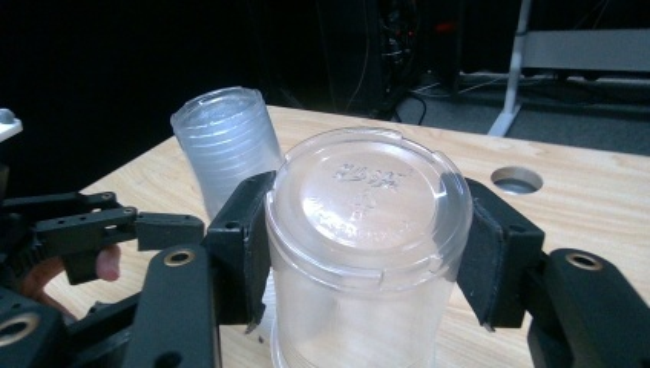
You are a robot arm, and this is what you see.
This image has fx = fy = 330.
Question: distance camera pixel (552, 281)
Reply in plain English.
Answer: The camera is separated from pixel (552, 281) by 6.4 centimeters.

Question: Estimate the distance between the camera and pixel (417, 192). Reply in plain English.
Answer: Looking through the camera, pixel (417, 192) is about 8.6 centimeters away.

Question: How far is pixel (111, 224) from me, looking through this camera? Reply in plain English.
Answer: From where the picture was taken, pixel (111, 224) is about 19.6 centimeters away.

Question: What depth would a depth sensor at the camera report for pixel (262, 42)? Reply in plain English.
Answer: From the look of it, pixel (262, 42) is 144.4 centimeters from the camera.

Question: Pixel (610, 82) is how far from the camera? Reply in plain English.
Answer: Pixel (610, 82) sits 170.5 centimeters from the camera.

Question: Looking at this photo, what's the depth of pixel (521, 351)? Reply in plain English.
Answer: In this image, the depth of pixel (521, 351) is roughly 22.5 centimeters.

